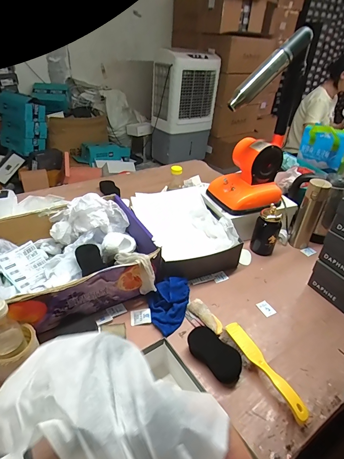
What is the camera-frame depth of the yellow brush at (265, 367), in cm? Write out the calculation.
Edge pixels: (229, 323), (307, 421)
Actual span across the line of sight ~ 26.4 cm
Span in pixels = sqrt((307 - 229)**2 + (421 - 323)**2) = 125 px
Focal length ~ 290 px
Depth = focal length * actual span / span in pixels = 290 * 26.4 / 125 = 61.2 cm
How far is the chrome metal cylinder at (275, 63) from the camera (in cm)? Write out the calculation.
Edge pixels: (229, 109), (311, 29)
Actual span across the line of sight ~ 30.4 cm
Span in pixels = sqrt((311 - 229)**2 + (109 - 29)**2) = 115 px
Depth = focal length * actual span / span in pixels = 290 * 30.4 / 115 = 76.7 cm
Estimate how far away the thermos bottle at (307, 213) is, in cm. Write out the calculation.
Edge pixels: (322, 178), (296, 248)
Actual span across the line of sight ~ 24.7 cm
Span in pixels = sqrt((322 - 296)**2 + (248 - 178)**2) = 75 px
Depth = focal length * actual span / span in pixels = 290 * 24.7 / 75 = 95.5 cm
